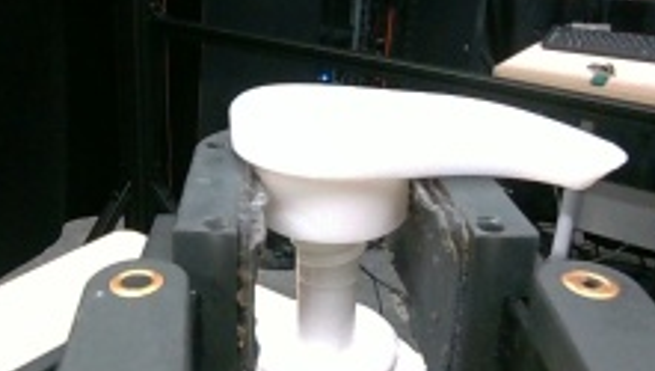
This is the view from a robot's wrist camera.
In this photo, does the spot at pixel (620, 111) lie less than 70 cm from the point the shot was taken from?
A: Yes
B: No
B
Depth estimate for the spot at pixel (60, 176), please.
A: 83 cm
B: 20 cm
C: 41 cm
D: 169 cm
D
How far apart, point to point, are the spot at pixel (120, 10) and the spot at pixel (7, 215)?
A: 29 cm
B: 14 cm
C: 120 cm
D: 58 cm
D
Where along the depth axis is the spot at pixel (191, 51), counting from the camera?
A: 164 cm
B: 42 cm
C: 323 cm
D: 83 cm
A
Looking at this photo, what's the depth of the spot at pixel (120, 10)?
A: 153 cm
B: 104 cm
A
